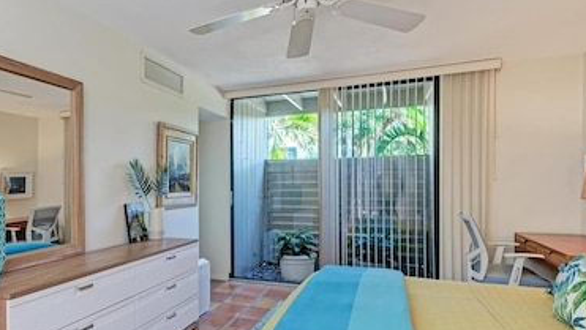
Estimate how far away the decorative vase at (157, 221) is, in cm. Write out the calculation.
Edge pixels: (156, 207), (156, 239)
Real span ≈ 27.2 cm
Span in the image = 239 - 207 = 32 px
Focal length ≈ 360 px
Depth = focal length × real span / span in the image = 360 × 27.2 / 32 = 306.0 cm
